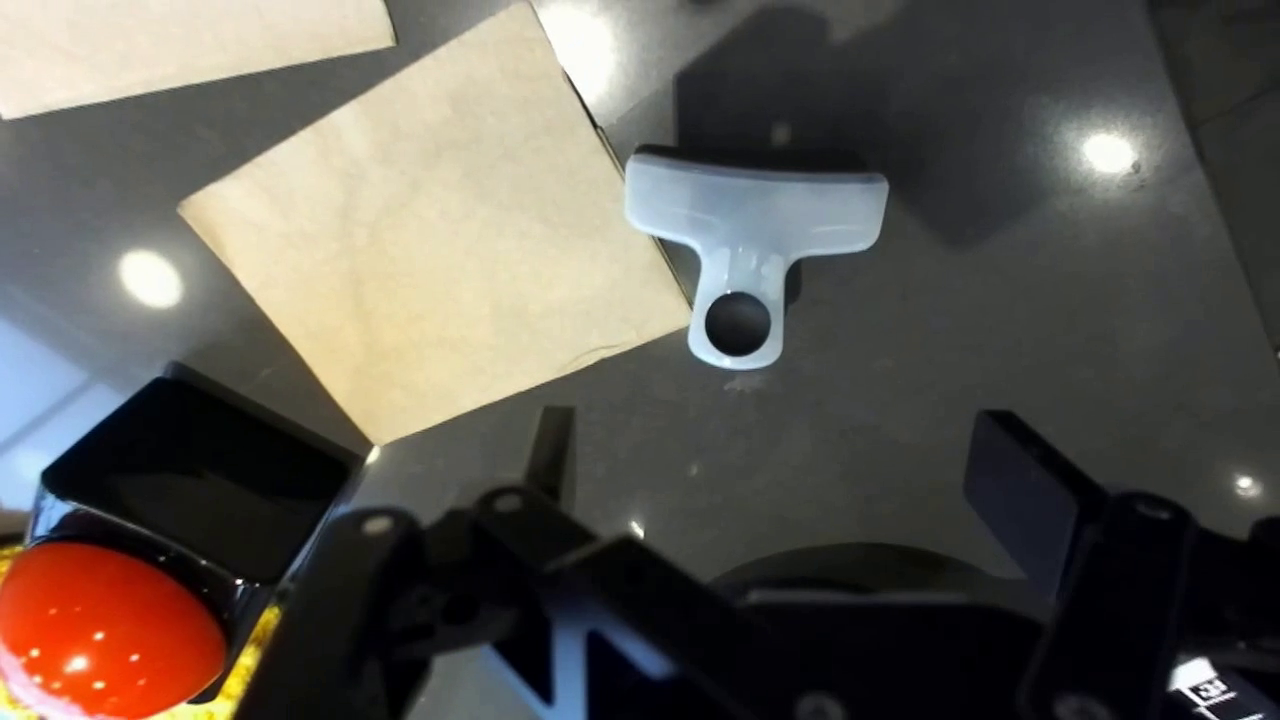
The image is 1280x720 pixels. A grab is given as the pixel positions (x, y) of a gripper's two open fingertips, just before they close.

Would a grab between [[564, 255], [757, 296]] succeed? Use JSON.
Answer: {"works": false, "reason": "finger_hits_object"}

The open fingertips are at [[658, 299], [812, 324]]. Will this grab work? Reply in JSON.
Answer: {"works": true}

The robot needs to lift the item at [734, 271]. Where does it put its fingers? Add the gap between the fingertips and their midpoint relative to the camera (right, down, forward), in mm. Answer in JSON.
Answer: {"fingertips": [[667, 291], [812, 282]], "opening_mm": 51, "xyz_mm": [35, -26, 261]}

